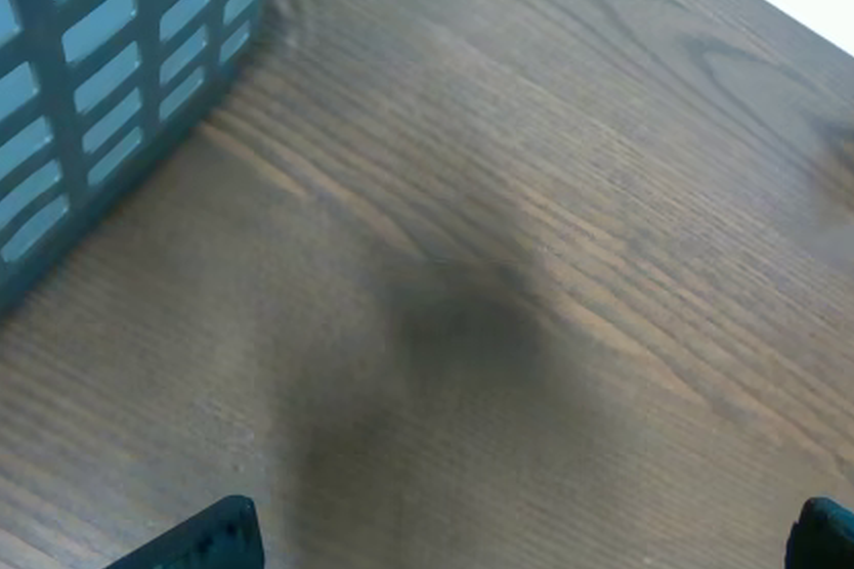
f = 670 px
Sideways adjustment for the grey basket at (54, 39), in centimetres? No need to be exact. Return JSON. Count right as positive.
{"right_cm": -11}
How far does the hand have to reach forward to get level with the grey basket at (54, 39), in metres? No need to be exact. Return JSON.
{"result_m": 0.10}
